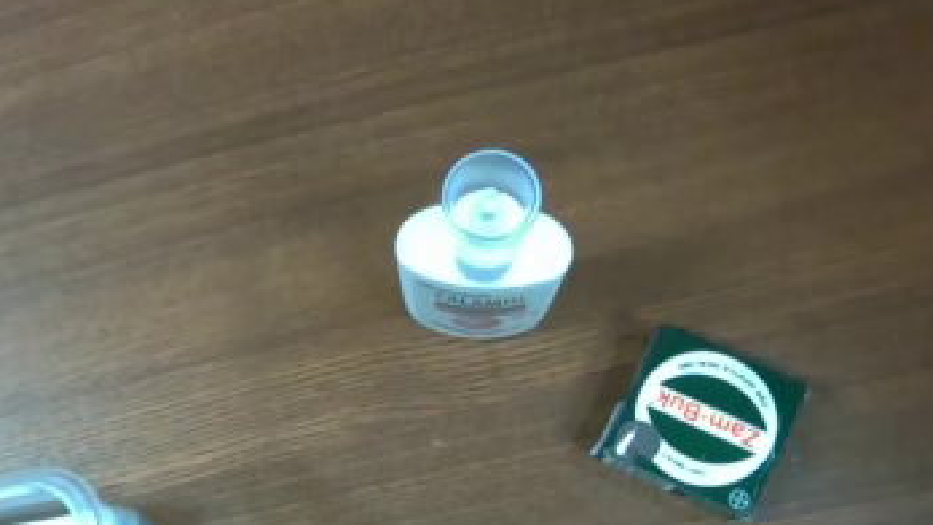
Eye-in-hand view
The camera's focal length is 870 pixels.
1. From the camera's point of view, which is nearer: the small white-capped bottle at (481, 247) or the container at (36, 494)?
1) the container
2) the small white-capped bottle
2
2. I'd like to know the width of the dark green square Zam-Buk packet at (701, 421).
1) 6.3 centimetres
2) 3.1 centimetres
1
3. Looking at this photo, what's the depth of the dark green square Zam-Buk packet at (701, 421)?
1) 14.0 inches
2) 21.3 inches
1
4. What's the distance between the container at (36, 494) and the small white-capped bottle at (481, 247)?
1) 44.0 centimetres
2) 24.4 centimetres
2
